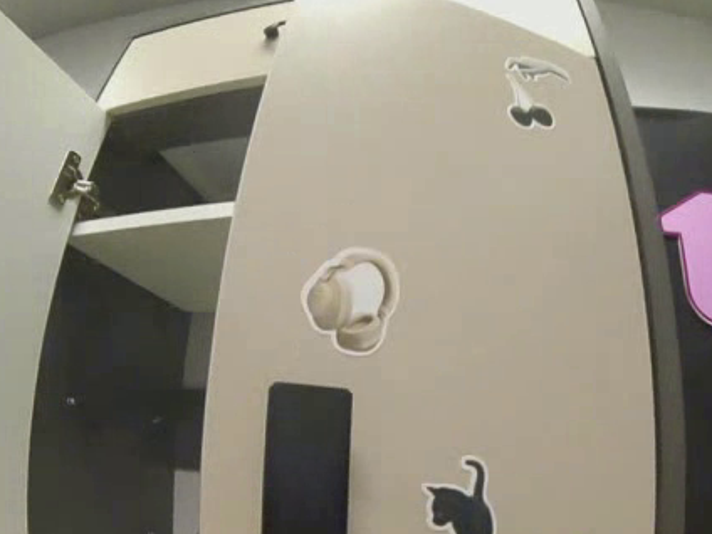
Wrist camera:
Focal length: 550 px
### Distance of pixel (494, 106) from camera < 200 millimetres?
no

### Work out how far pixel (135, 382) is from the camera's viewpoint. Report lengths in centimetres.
55.9 centimetres

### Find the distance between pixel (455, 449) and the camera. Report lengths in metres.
0.249 metres

